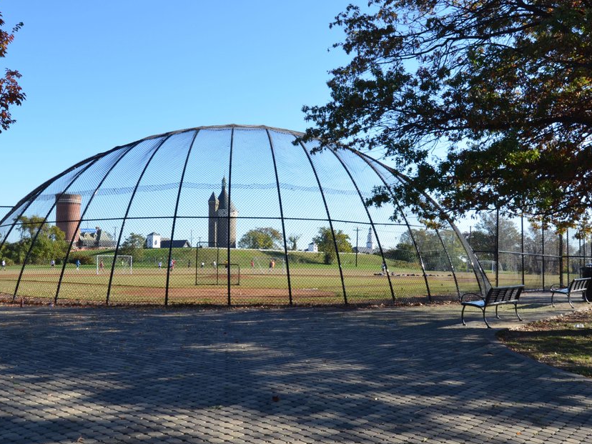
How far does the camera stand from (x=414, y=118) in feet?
37.7

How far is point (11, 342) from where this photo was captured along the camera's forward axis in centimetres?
910

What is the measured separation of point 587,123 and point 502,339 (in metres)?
4.43

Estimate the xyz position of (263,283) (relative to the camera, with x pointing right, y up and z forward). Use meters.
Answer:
(-1.06, -1.99, 17.79)

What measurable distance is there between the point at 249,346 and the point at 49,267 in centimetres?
1084

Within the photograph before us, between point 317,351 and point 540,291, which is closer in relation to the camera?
point 317,351

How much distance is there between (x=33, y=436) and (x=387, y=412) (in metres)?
3.38

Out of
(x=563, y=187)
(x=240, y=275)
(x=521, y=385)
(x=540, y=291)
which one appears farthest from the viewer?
(x=540, y=291)

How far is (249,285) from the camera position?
1810cm

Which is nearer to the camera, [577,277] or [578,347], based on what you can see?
[578,347]

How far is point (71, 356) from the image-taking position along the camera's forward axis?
8068mm

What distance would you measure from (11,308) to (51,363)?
752 centimetres

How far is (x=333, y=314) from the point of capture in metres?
13.8

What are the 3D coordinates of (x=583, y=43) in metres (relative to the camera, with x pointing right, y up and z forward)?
(4.60, 2.87, 9.22)

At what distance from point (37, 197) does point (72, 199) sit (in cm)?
190

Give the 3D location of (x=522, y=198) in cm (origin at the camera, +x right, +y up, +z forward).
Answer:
(419, 43, 1054)

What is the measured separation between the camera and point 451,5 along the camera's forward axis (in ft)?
41.1

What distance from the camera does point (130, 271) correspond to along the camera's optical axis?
19.6 metres

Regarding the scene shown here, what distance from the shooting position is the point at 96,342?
9346 mm

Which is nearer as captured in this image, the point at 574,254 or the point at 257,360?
the point at 257,360

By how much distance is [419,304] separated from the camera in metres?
16.6

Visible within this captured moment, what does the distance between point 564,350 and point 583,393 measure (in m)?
2.98

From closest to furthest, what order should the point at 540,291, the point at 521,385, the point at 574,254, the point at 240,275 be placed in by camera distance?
the point at 521,385, the point at 240,275, the point at 540,291, the point at 574,254
